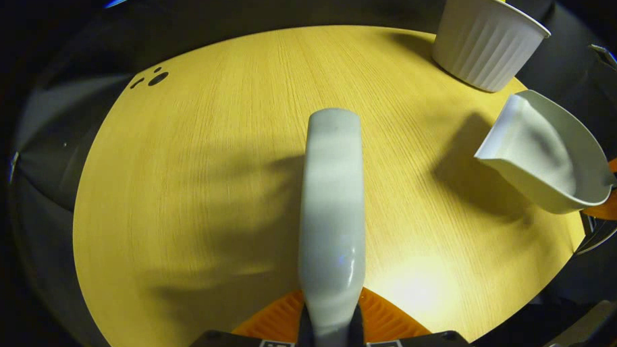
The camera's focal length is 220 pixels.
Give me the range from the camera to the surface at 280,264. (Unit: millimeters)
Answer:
That's 166 millimeters.
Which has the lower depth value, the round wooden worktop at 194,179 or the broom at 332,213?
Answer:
The closer one is the broom.
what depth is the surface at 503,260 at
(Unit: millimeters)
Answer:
The camera is 143 millimeters from the surface at 503,260.
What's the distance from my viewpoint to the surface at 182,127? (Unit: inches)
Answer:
About 9.9 inches from the camera.
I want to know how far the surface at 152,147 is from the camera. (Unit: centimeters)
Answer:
Maybe 24.1 centimeters.
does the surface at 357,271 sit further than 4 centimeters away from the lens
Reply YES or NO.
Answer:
YES
